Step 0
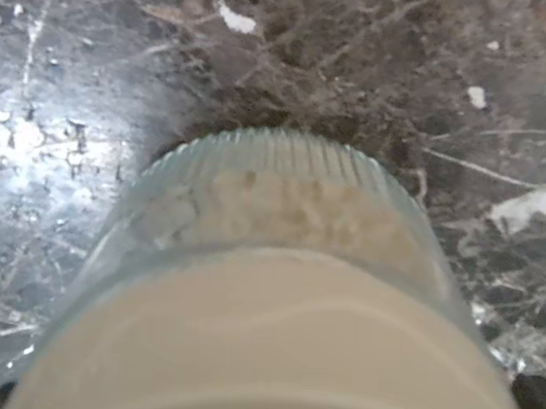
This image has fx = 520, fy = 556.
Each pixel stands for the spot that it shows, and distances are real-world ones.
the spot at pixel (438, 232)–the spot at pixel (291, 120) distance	46 mm
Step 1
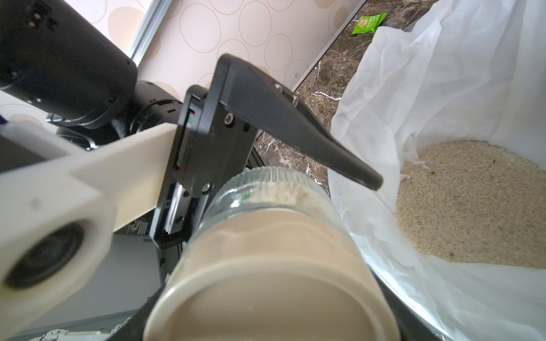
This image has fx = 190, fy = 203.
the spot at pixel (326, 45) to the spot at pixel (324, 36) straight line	33 mm
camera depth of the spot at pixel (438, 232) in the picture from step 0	133 mm
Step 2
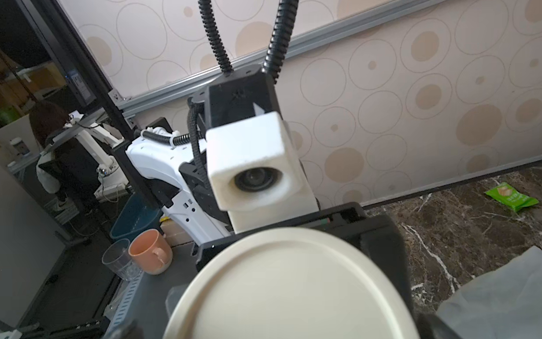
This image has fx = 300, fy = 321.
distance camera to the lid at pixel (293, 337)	83 mm
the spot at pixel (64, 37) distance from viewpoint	611 mm
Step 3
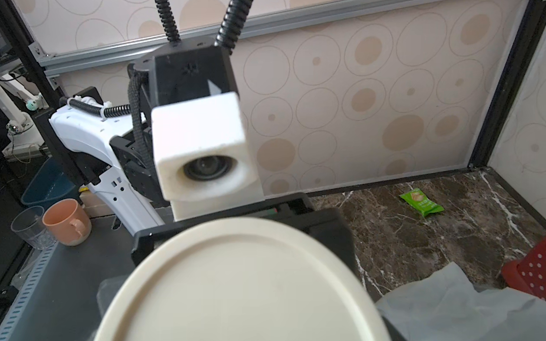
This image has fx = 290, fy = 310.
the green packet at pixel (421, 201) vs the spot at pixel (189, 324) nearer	the spot at pixel (189, 324)
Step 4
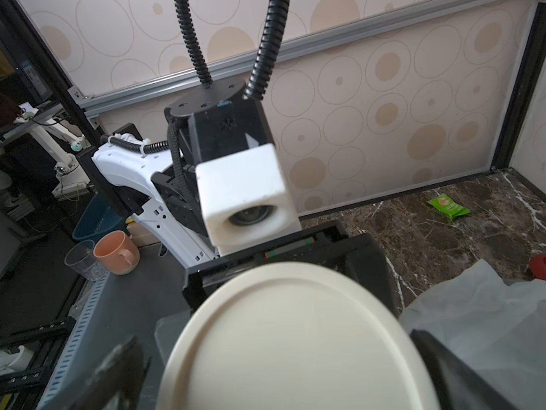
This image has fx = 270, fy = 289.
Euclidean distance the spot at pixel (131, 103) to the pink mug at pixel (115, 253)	378 mm
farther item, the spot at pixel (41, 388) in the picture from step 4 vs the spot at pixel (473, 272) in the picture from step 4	the spot at pixel (41, 388) in the picture from step 4
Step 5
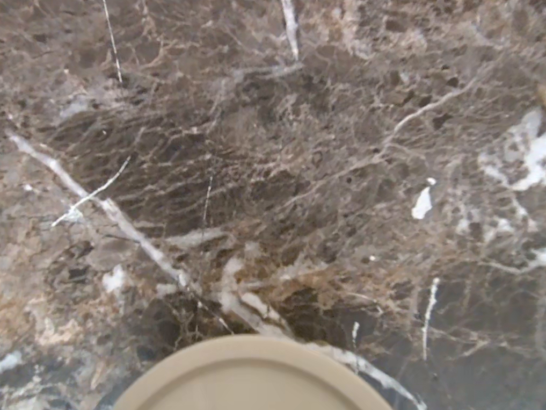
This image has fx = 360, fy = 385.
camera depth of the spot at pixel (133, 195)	127 mm
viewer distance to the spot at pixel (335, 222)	131 mm
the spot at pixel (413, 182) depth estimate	136 mm
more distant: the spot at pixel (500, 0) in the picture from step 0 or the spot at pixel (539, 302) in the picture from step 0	the spot at pixel (539, 302) in the picture from step 0
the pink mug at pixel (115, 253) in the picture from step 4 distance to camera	745 mm
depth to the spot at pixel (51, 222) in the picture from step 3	698 mm
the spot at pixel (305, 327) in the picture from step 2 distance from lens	83 mm
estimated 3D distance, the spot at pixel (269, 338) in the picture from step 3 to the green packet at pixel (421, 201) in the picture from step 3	763 mm
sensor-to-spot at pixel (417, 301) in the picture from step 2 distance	552 mm
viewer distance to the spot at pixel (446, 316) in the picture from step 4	272 mm
